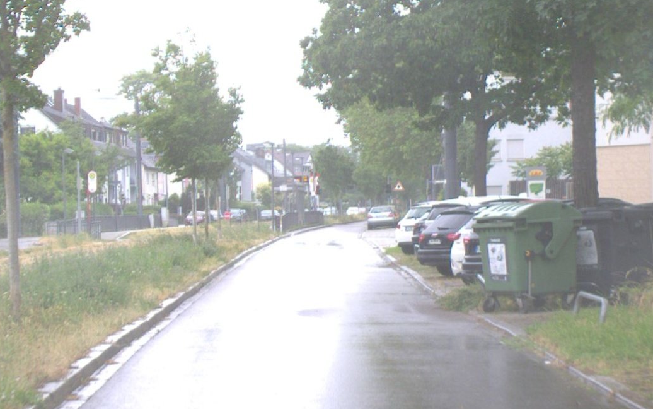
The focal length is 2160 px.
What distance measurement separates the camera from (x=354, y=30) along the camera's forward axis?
188 feet

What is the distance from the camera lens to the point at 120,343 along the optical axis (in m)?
21.2

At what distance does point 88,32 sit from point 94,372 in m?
6.34

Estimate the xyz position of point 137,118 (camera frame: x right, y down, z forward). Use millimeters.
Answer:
(-5057, -2288, 57552)

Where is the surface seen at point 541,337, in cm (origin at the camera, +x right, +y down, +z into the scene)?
(233, 143, 2351)

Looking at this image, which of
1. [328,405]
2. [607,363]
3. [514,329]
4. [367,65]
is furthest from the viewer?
[367,65]

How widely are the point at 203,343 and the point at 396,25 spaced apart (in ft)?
106

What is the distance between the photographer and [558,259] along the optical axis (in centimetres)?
2840

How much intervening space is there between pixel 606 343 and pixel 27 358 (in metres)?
5.66

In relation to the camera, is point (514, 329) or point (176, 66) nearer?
point (514, 329)

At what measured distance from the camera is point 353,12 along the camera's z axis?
5861 cm

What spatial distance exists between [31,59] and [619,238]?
9339mm

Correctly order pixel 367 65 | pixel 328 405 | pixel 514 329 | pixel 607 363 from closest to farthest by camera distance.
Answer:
pixel 328 405 → pixel 607 363 → pixel 514 329 → pixel 367 65

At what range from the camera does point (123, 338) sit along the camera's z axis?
70.9ft

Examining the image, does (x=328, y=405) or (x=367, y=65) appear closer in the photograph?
(x=328, y=405)

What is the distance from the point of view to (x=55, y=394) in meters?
15.3

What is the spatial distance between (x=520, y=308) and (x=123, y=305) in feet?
18.3

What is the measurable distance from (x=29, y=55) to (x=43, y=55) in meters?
0.16

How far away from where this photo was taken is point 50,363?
57.2 feet

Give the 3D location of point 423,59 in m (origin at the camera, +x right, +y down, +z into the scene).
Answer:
(2.74, -4.09, 61.23)

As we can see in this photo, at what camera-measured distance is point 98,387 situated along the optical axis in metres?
17.6

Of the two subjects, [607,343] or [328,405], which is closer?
[328,405]

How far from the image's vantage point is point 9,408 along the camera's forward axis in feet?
45.6
